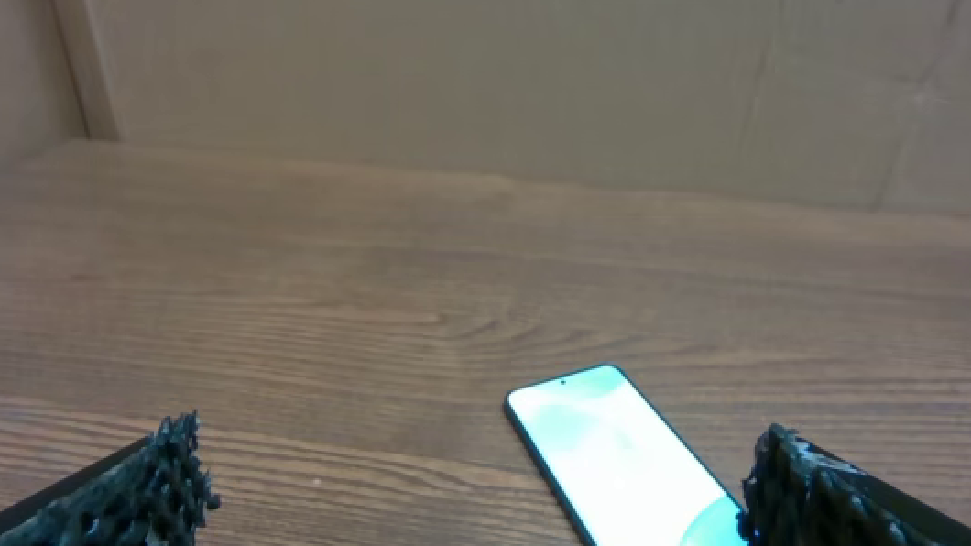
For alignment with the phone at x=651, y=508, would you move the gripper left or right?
I'd say right.
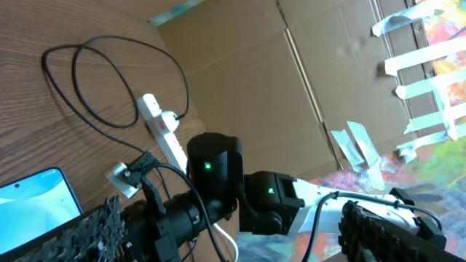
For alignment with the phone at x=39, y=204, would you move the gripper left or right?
I'd say left.
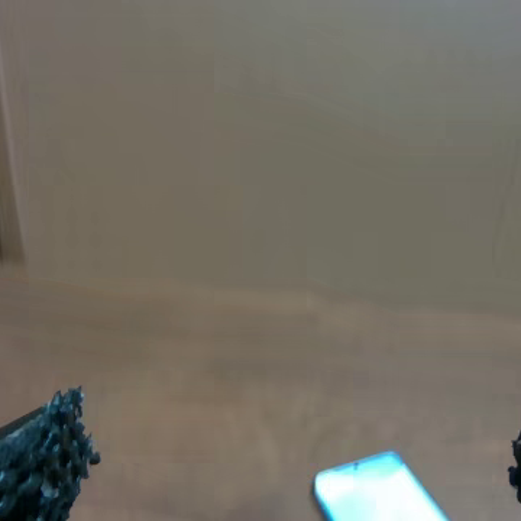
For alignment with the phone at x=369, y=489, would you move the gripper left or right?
I'd say right.
